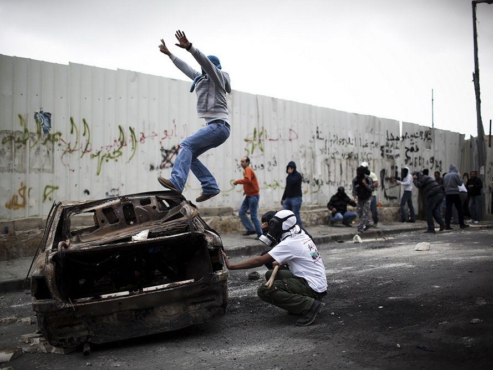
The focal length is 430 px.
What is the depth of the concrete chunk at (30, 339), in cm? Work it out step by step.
Edges: (20, 339), (41, 335)
Physical size: about 20.2 cm
Size in pixels = sqrt((41 - 20)^2 + (339 - 335)^2) = 21 px
Depth = focal length * physical size / size in pixels = 430 * 20.2 / 21 = 413.6 cm
